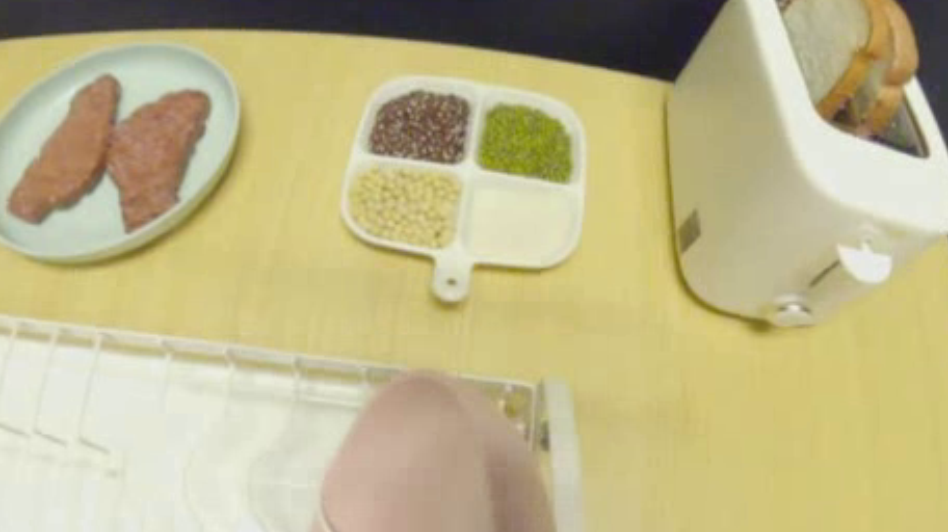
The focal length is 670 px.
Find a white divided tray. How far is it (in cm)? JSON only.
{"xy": [466, 175], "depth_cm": 45.4}
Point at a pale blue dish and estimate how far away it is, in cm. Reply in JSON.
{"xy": [109, 154], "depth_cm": 41.4}
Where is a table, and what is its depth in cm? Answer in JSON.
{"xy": [768, 454], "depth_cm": 42.3}
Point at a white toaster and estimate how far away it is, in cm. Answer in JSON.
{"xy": [799, 165], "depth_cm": 31.4}
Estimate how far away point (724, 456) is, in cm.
41.9
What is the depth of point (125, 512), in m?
0.340
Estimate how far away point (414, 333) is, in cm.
41.6
